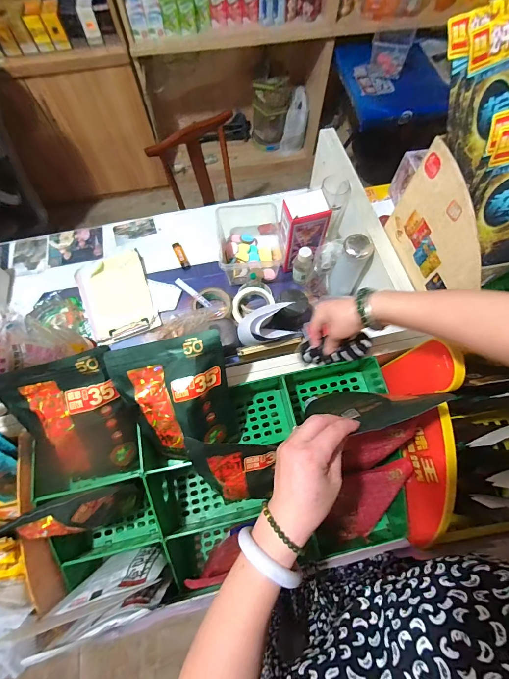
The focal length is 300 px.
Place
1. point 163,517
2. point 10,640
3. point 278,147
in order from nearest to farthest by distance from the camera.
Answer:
point 10,640 → point 163,517 → point 278,147

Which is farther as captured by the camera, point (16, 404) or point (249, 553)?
point (16, 404)

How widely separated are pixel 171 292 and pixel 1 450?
1.511ft

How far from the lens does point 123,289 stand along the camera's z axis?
769 mm

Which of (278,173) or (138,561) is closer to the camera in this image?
(138,561)

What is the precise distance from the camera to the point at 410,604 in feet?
0.763

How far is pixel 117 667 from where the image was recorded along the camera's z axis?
1.029 meters

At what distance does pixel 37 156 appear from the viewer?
145.5 centimetres

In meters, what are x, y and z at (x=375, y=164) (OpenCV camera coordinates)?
(0.624, -0.898, 1.558)

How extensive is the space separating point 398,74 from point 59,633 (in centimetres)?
192.1

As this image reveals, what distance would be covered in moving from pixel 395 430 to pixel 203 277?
577 millimetres

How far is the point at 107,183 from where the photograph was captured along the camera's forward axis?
1683 mm

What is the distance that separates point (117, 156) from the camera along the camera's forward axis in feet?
5.240

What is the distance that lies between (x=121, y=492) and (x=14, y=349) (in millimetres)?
271

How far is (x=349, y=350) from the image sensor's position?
0.493 meters

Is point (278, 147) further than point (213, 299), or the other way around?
point (278, 147)

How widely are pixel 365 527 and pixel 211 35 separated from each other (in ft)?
5.919

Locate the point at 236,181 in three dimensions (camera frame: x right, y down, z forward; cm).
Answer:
(-10.4, -89.2, 171.0)

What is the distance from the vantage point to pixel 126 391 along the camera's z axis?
0.430 m

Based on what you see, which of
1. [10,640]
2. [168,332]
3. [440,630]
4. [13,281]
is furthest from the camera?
[13,281]

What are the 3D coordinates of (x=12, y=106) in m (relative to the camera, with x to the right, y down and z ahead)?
(-1.031, -0.991, 1.292)

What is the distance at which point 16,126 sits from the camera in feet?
4.400

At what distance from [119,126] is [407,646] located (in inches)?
76.99
